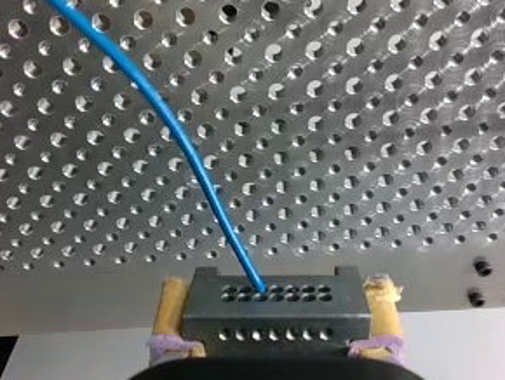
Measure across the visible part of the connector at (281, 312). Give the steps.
Physical size ~ 3.9 cm
Opposite edges: (183, 312), (370, 312)
Apparent size = 370 - 183 = 187 px
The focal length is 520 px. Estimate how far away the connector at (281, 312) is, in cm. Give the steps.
Depth = focal length * physical size / apparent size = 520 * 3.9 / 187 = 10.8 cm
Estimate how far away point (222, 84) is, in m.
0.265
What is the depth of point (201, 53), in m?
0.255
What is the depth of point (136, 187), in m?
0.305
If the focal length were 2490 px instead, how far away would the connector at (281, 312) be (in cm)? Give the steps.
Depth = focal length * physical size / apparent size = 2490 * 3.9 / 187 = 51.9 cm
